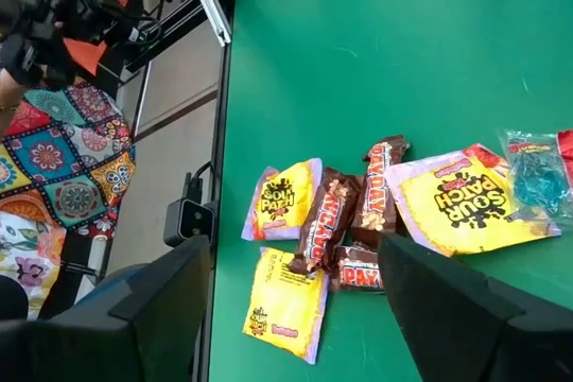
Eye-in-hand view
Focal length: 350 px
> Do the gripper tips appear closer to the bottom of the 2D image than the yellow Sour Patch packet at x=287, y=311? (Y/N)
N
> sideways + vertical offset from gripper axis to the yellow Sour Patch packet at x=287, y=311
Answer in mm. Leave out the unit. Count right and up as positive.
[+9, -136]
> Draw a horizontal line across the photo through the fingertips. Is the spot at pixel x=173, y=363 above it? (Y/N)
N
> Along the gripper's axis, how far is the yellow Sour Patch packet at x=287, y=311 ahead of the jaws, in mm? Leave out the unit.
133
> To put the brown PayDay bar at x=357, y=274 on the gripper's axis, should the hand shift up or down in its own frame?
down
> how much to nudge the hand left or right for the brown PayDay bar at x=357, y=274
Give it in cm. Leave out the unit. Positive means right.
+5.5
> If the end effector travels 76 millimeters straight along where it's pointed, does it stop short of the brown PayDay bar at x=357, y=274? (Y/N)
Y
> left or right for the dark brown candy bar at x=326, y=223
right
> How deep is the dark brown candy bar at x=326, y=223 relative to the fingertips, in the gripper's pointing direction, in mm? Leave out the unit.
148
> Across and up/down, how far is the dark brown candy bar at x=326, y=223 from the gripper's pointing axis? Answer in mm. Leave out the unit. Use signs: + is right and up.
[+39, -63]
